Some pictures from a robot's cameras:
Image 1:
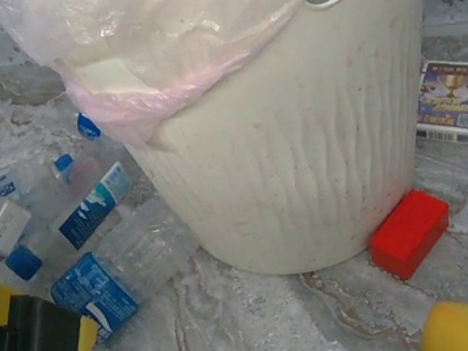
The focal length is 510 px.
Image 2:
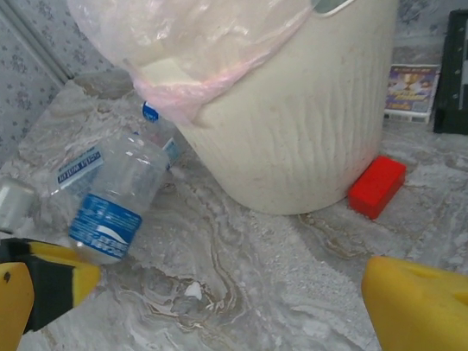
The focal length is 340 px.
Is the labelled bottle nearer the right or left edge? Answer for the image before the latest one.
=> left
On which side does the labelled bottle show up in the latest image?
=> left
